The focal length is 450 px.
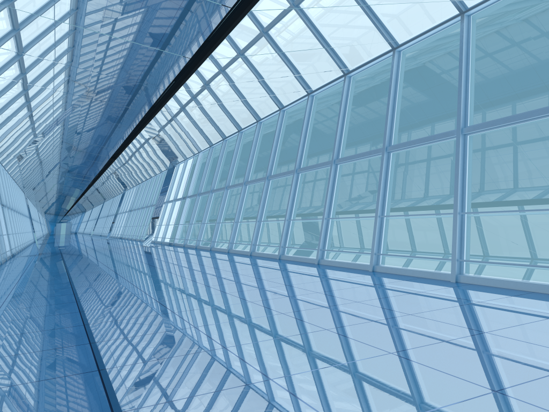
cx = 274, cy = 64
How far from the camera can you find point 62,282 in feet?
30.5

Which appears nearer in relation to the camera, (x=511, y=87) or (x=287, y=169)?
(x=287, y=169)

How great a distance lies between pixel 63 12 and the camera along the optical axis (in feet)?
21.0

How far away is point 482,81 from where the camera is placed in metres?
54.2

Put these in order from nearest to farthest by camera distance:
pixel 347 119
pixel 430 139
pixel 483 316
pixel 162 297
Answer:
pixel 483 316 < pixel 162 297 < pixel 430 139 < pixel 347 119

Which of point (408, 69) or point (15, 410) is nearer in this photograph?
point (15, 410)

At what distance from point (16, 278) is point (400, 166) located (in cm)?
3995

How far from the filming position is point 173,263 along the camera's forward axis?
1230 cm

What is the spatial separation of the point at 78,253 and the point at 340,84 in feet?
103

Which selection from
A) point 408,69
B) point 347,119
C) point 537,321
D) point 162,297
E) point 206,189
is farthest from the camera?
point 408,69

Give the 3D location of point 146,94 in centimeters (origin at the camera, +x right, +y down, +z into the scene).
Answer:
(-268, 62, 951)

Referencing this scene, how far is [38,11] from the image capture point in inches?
256

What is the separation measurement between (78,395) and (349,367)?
1827 millimetres

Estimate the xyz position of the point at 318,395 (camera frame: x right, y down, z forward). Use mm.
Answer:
(267, 1998, 2740)

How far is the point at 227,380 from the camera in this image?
3095 mm

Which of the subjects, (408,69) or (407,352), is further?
(408,69)

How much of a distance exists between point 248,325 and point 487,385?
101 inches

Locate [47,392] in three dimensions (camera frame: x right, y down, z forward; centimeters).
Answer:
(-152, 221, 306)

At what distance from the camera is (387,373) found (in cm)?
304

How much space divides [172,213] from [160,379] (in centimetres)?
2084

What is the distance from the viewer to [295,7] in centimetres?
610

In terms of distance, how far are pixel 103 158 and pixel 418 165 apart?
121 ft

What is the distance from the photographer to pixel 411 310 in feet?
16.1
